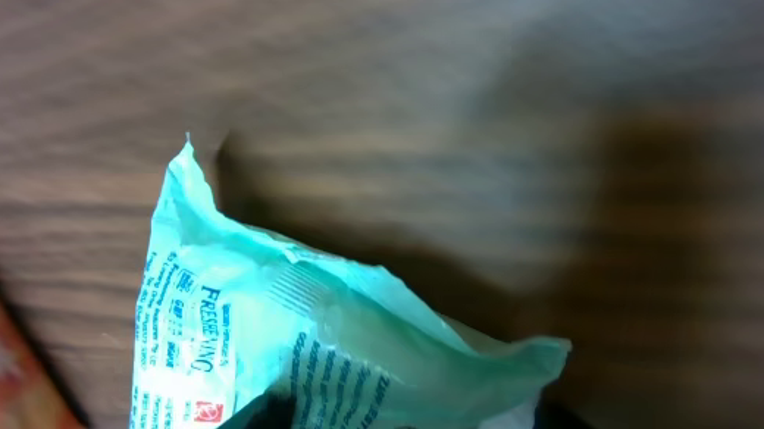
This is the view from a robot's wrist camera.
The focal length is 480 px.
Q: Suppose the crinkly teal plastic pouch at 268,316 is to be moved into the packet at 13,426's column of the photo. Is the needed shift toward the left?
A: yes
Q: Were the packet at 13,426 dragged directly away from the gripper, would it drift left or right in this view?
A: left
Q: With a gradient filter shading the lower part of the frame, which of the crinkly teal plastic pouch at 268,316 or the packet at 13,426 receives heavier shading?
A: the packet
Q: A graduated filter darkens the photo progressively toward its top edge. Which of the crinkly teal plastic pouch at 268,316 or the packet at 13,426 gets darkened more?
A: the crinkly teal plastic pouch
